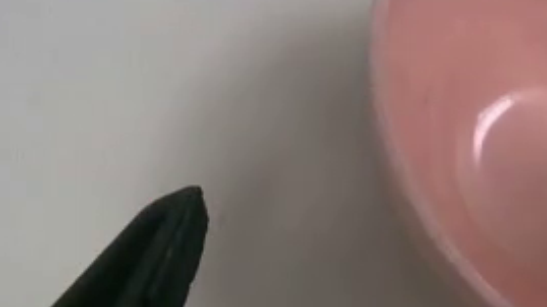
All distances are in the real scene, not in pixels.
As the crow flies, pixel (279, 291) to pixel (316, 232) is 2.3 centimetres.
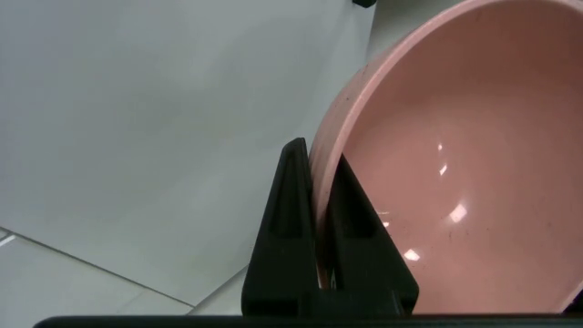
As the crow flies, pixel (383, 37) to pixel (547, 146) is 28.8 centimetres.
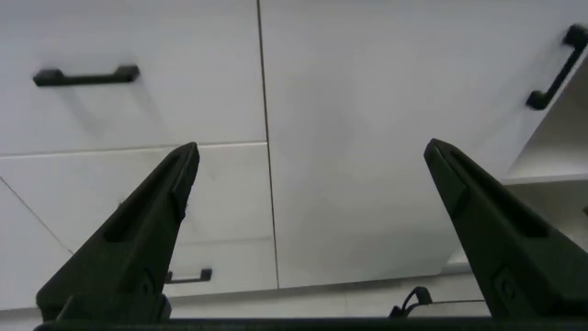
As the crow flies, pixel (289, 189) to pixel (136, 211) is 38.5 centimetres.
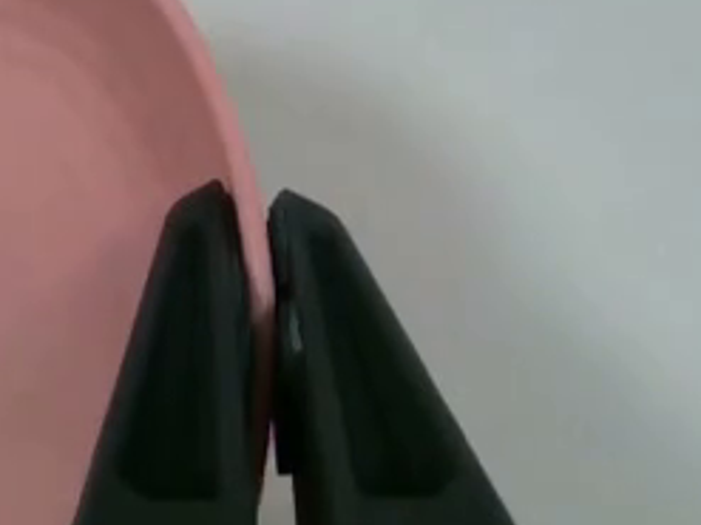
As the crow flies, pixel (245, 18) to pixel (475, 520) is 16.0 centimetres.
